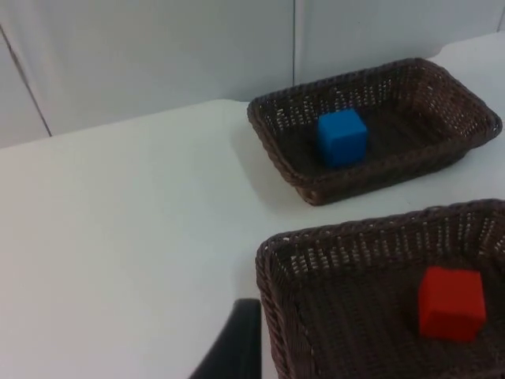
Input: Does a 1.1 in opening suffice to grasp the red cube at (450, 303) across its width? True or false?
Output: false
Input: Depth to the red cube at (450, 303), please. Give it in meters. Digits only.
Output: 0.44
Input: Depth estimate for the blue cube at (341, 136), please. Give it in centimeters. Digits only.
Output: 60
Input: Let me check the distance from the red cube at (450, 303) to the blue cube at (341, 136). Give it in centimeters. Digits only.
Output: 25
